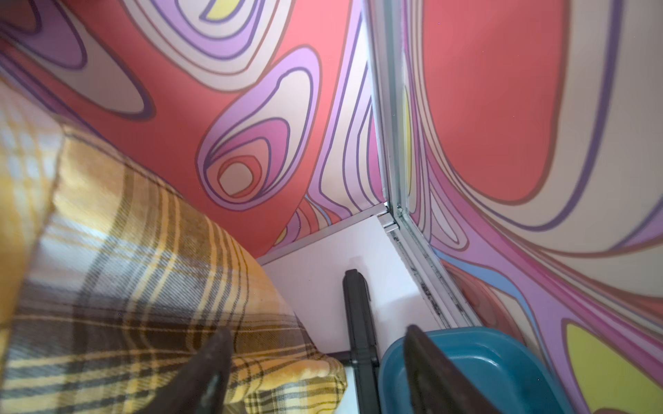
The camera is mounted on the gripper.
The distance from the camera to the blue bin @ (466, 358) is 29.3 cm.
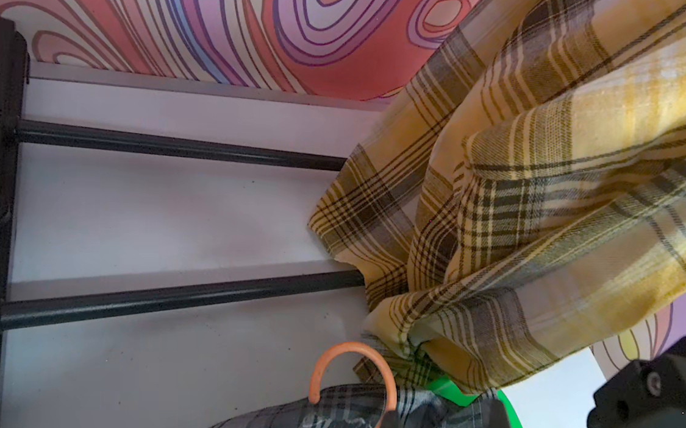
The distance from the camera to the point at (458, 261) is 27.0 cm.
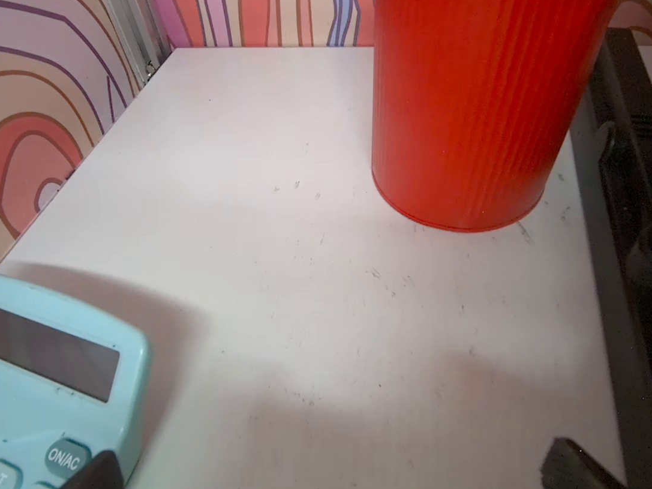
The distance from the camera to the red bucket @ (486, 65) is 16.4 cm.
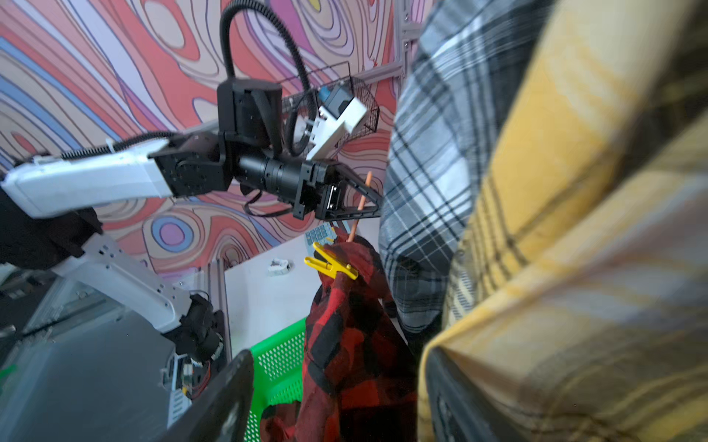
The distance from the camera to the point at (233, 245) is 82.5 cm.
